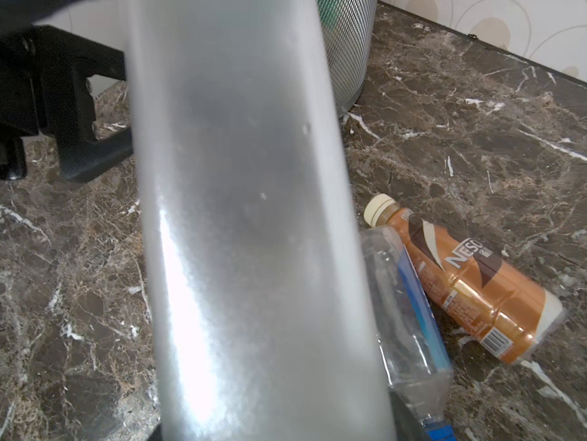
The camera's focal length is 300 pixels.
Point <497, 107> appears at a camera distance of 37.4 cm.
In terms of distance to the camera, between point <480, 348> and point <465, 118> the larger belongs to point <465, 118>.
Taking point <43, 254> as the reference, point <462, 17> is farther away by 11.0 cm.
From the viewpoint of this photo, point <376, 69> is 43.1 cm away.
Point <441, 100> has a depth from the camera of 39.0 cm.
The estimated distance from point <497, 107> to point <462, 17> is 17.7 cm.
The direct distance between point <480, 348> and point <465, 118> works out to 24.9 cm.
